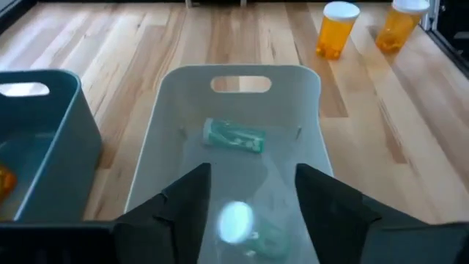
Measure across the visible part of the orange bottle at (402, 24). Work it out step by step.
Physical size ≈ 4.4 cm
Edges: (387, 14), (412, 31)
Size in pixels = sqrt((412 - 387)^2 + (31 - 14)^2) = 30 px
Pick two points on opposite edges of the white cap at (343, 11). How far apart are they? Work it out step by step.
Physical size ≈ 4.8 cm
Edges: (323, 11), (359, 11)
Size in pixels = 359 - 323 = 36 px
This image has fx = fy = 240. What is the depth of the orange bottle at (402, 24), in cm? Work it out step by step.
Depth = focal length * physical size / size in pixels = 240 * 4.4 / 30 = 35.2 cm
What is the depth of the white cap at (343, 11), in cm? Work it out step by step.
Depth = focal length * physical size / size in pixels = 240 * 4.8 / 36 = 32.0 cm
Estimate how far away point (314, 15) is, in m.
0.444
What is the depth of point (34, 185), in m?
0.150
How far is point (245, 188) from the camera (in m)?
0.230
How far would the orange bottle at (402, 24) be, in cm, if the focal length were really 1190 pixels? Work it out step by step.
Depth = focal length * physical size / size in pixels = 1190 * 4.4 / 30 = 174.5 cm
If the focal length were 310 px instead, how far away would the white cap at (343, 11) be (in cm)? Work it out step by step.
Depth = focal length * physical size / size in pixels = 310 * 4.8 / 36 = 41.3 cm
